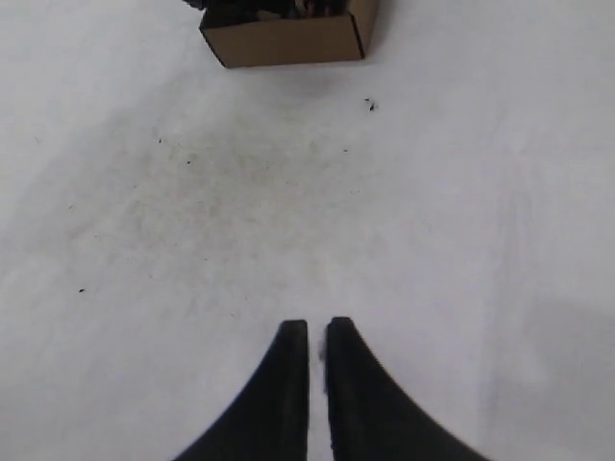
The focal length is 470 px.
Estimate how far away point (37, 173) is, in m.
0.501
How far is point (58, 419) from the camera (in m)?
0.357
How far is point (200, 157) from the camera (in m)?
0.436
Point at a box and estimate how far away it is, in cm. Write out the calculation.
Pixel: (276, 42)
Opposite edges: (205, 40), (372, 28)
Apparent size = √((372 - 205)² + (40 - 28)²) = 167 px
True size ≈ 15.6 cm
Distance from the camera = focal length × true size / apparent size = 470 × 15.6 / 167 = 43.9 cm
